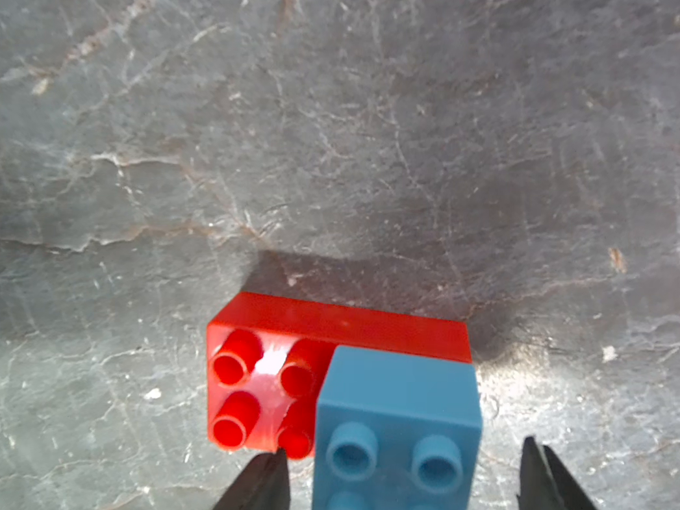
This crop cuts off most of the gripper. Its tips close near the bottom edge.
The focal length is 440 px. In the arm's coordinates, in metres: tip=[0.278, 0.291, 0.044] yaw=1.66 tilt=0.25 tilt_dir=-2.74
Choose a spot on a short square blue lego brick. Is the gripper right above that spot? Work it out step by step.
Short square blue lego brick: pixel (399, 423)
Spot straight below the gripper: (399, 488)
Offset right in the picture ≈ 0.001 m
Offset up in the picture ≈ 0.019 m
Picture right, in the arm's axes = (cos(yaw), sin(yaw)) = (cos(1.66), sin(1.66)) = (-0.089, 0.996)
Picture up, in the arm's axes = (-sin(yaw), cos(yaw)) = (-0.996, -0.089)
Move = offset right · picture right + offset up · picture up = 0.001 · (-0.089, 0.996) + 0.019 · (-0.996, -0.089) = (-0.019, -0.001) m
Target = tip + move = (0.278, 0.291) + (-0.019, -0.001) = (0.259, 0.290) m
Distance to move = √((-0.019)² + (-0.001)²) = 0.019 m
Lined up (within 0.02 m)? 0.019 < 0.02, so yes
